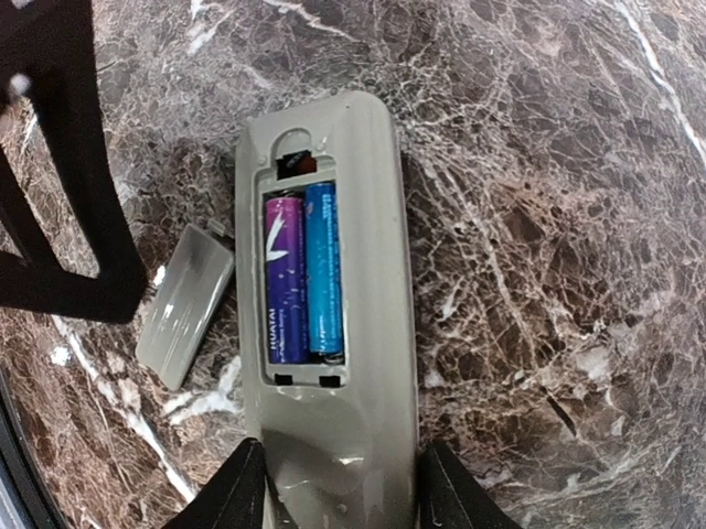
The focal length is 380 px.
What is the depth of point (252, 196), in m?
0.10
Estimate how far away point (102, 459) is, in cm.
12.6
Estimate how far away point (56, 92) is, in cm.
5.5
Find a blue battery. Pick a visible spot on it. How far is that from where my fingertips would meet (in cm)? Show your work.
Where the fingertips would meet: pixel (344, 457), depth ≈ 9.4 cm
Blue battery: pixel (320, 195), depth ≈ 9.3 cm
Forward = object depth − fingertip depth = 9.3 − 9.4 = -0.1 cm
Right of the fingertips ≈ -0.6 cm
Down from the fingertips ≈ -6.9 cm
Total distance = √(forward² + right² + down²) = √((-0.1)² + (-0.6)² + (-6.9)²) = 6.9 cm
